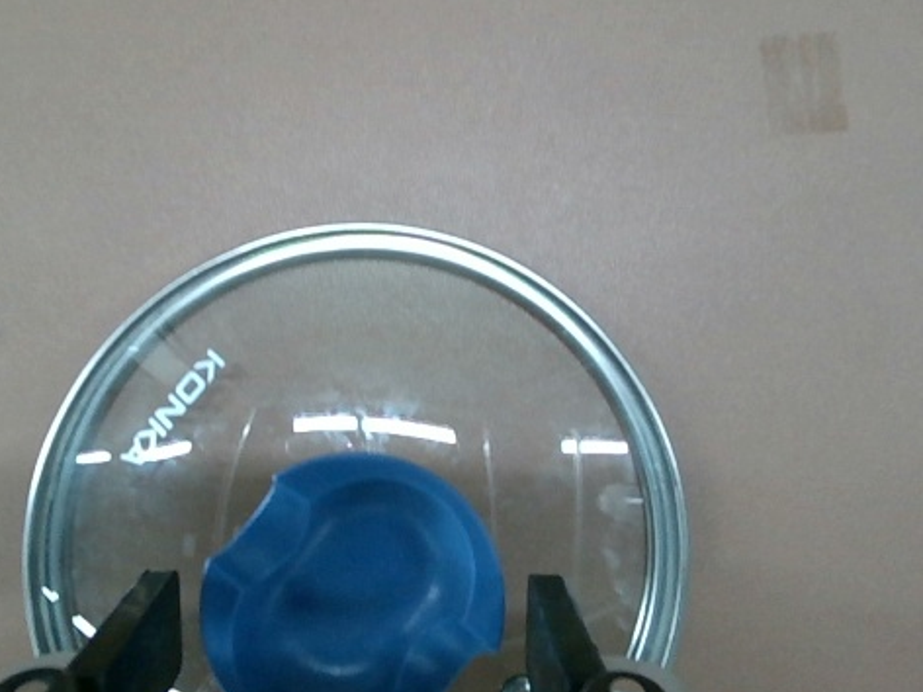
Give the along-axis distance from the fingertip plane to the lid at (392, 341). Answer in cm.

4.6 centimetres

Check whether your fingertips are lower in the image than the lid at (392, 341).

yes

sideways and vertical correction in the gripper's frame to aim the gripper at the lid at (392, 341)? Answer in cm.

right: 0.8 centimetres, up: 5.1 centimetres

